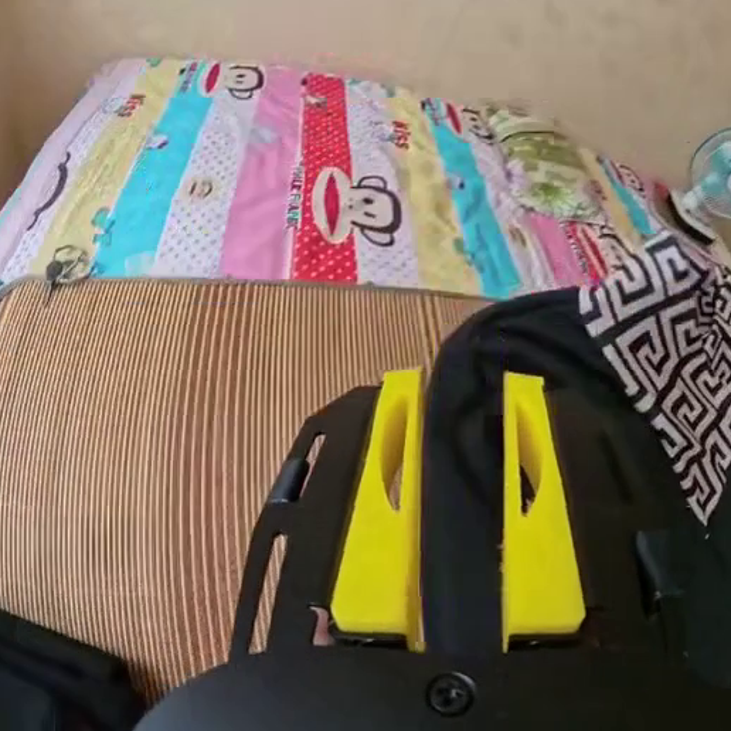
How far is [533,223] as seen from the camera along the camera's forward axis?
0.91m

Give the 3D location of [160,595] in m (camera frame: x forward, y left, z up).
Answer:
(0.402, 0.256, -0.257)

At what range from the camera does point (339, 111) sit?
3.105 ft

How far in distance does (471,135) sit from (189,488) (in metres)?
1.11

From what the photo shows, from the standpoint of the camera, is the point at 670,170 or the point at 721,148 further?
the point at 670,170

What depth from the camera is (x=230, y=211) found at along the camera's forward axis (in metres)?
0.71

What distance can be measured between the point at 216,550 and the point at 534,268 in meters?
0.80

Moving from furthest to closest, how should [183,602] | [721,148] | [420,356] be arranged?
1. [721,148]
2. [420,356]
3. [183,602]

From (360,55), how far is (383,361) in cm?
99.8

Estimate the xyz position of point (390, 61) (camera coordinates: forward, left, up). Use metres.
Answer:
(1.015, -0.018, 0.912)

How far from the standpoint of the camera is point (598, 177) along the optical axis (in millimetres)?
1103

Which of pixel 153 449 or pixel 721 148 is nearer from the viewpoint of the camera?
pixel 153 449

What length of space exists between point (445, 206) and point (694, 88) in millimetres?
1163

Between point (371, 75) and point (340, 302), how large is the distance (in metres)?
0.88

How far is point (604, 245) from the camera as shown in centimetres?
92.0

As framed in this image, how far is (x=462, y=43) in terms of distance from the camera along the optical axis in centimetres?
94.7

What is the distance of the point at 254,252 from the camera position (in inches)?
26.36

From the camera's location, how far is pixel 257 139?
83.0 cm

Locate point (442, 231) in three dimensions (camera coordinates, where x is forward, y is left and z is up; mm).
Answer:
(796, -151, 280)

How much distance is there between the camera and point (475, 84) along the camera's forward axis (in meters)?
1.06

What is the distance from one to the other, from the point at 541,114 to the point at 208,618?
5.104 feet

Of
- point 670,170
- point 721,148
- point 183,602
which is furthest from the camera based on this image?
point 670,170

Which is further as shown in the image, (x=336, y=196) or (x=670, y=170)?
(x=670, y=170)
